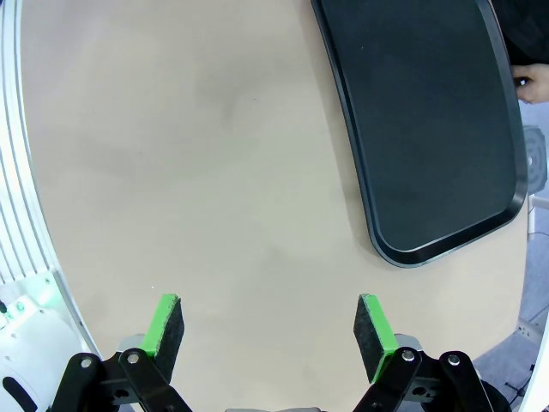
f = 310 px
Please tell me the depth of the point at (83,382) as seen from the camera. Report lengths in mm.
69
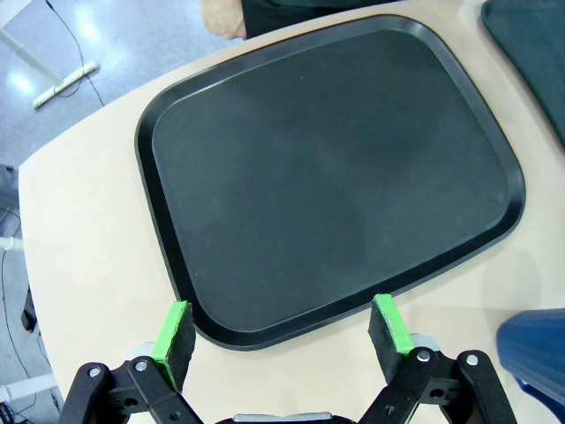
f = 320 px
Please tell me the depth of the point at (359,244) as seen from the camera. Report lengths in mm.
262
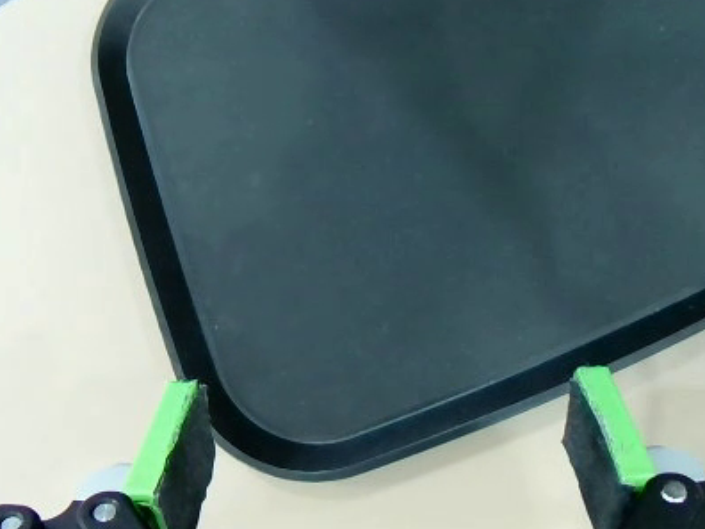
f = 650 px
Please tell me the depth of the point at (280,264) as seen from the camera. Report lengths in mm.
274
